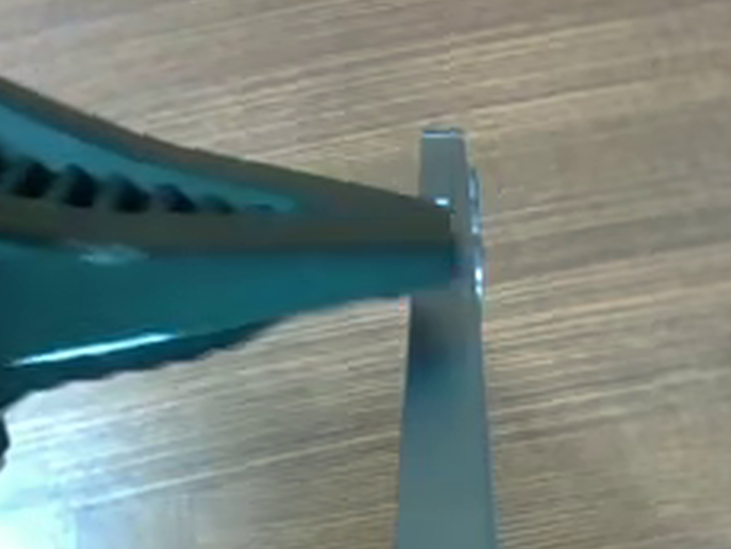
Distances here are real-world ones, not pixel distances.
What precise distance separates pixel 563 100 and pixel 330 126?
81 millimetres

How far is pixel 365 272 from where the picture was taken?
10.0 centimetres

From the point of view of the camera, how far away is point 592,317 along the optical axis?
12.76 inches

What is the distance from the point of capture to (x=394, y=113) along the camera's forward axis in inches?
14.52

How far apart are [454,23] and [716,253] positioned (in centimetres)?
12.7

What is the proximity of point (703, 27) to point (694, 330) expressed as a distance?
11.4cm

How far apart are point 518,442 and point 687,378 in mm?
56

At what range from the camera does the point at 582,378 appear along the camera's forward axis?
316 mm

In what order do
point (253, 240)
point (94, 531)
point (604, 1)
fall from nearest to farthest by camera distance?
point (253, 240) → point (94, 531) → point (604, 1)

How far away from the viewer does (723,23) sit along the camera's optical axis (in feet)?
1.187

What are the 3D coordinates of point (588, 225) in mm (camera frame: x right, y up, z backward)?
(74, 16, -338)

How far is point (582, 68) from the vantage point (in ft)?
1.193

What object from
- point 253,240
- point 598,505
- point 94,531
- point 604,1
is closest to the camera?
point 253,240

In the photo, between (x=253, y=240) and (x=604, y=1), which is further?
(x=604, y=1)

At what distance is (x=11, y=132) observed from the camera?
108 millimetres

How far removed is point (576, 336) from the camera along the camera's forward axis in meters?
0.322

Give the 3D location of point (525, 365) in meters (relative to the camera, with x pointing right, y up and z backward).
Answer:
(0.051, -0.029, -0.321)

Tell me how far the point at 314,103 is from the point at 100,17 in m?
0.095

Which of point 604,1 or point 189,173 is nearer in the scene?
point 189,173

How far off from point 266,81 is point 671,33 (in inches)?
5.67

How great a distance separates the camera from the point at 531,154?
0.352m

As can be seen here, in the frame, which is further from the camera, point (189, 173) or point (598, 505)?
point (598, 505)

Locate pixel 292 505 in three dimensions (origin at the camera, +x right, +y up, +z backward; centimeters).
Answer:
(-2.2, -7.1, -31.4)
